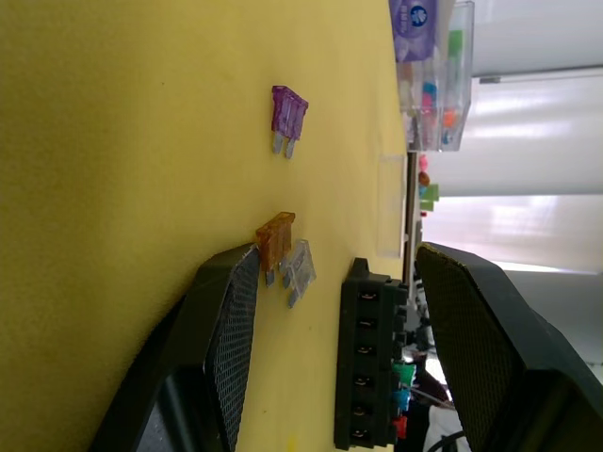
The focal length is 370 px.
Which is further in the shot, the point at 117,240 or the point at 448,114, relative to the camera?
the point at 448,114

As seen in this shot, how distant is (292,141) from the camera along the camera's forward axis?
4.88 inches

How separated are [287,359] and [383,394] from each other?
0.093 metres

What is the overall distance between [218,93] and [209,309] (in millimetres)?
52

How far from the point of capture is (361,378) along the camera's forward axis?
0.203 meters

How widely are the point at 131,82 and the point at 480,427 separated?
0.086 m

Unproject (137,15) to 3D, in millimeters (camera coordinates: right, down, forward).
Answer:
(-29, -36, 63)

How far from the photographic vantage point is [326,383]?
0.183 m

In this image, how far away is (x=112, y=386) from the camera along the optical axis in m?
0.061

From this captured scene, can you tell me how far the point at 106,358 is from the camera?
60 millimetres

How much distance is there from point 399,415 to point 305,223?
13.8 centimetres

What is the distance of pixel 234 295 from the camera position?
6.8cm

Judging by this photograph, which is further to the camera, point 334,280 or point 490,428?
point 334,280

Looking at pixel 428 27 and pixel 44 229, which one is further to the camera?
pixel 428 27

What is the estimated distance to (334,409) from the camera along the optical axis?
7.96 inches

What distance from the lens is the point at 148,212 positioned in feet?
0.222

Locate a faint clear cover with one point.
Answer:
[392, 202]

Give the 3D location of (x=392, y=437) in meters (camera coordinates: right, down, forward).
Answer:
(0.050, 0.118, 0.203)
